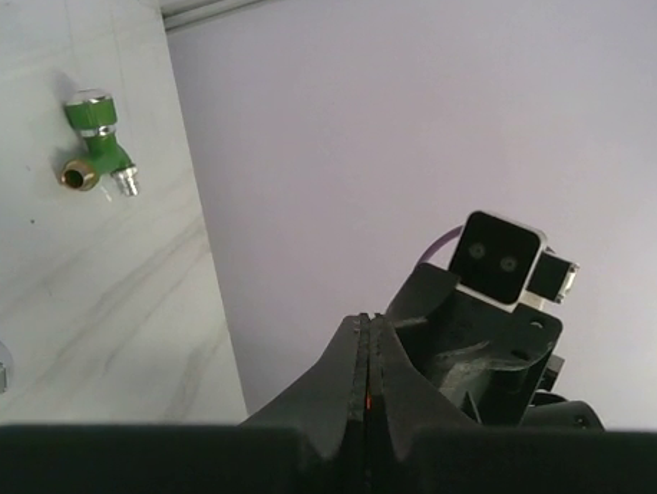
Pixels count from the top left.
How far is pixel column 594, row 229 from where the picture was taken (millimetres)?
~766 millimetres.
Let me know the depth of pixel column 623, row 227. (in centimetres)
~76.0 centimetres.
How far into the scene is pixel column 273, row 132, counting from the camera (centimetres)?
~83.7 centimetres.
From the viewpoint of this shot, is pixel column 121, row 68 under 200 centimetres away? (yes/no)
Yes.
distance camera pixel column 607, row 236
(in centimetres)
~76.3 centimetres.
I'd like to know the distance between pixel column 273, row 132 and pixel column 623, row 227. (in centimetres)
~52.0 centimetres.
